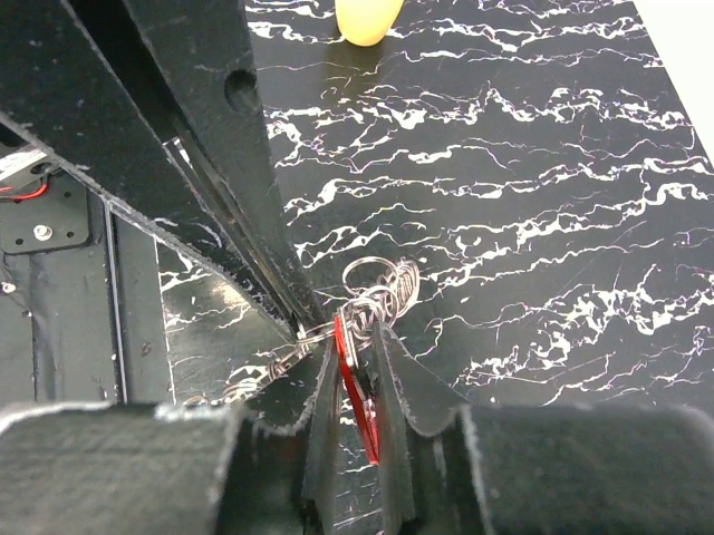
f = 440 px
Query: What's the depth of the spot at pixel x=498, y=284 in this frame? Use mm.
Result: Around 467 mm
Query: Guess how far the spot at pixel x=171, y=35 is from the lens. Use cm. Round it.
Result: Around 8 cm
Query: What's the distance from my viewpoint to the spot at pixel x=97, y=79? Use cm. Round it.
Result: Around 7 cm
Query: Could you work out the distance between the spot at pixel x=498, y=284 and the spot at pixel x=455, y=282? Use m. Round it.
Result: Around 0.05 m
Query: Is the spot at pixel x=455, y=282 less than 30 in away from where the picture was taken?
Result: Yes
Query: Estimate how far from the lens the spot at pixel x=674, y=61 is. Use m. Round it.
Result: Around 0.62 m
